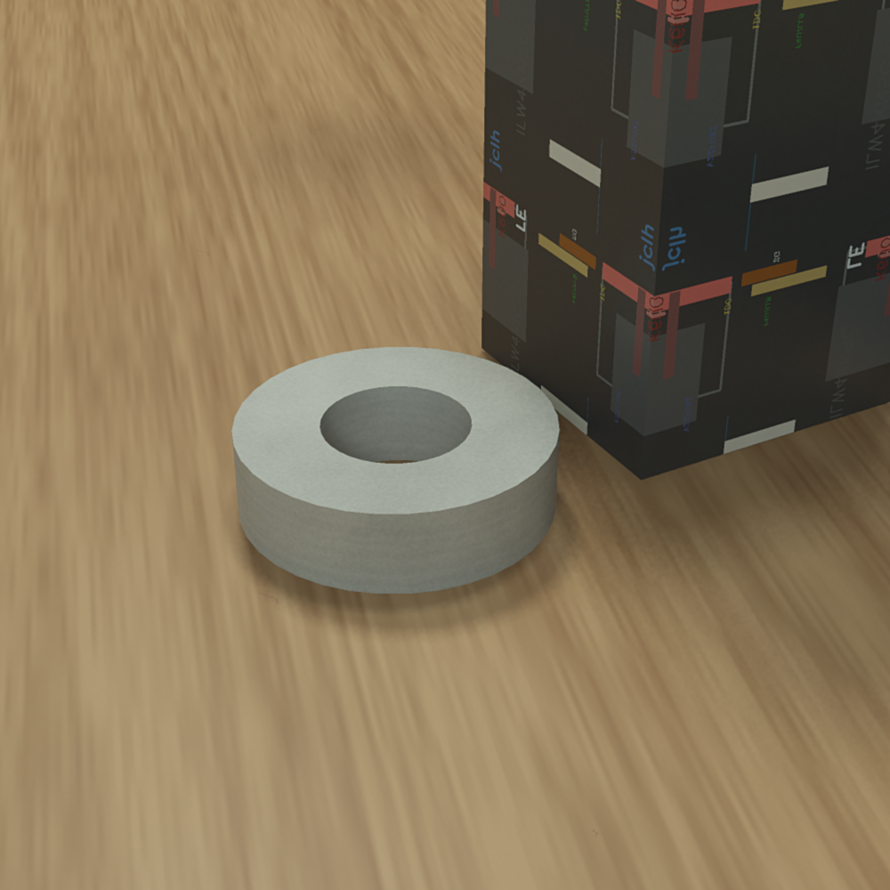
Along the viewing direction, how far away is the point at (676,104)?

It's 30.8 cm away.

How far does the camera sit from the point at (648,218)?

Its depth is about 32.3 cm.

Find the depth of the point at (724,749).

Around 27.9 cm.

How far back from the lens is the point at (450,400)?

Maybe 34.7 cm.

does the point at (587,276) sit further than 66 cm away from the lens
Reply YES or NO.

NO.

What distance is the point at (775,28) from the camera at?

Approximately 31.1 cm.

